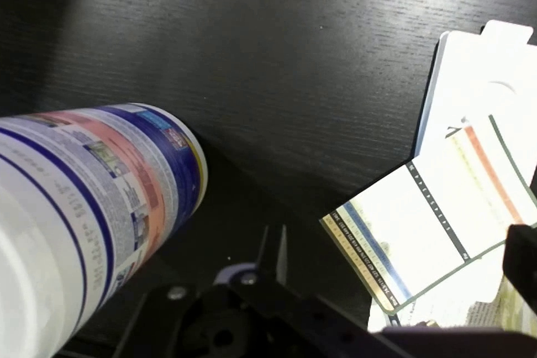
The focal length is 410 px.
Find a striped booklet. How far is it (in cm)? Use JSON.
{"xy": [431, 217], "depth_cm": 32.5}
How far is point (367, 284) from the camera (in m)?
0.33
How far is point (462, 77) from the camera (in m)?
0.30
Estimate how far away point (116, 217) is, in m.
0.19
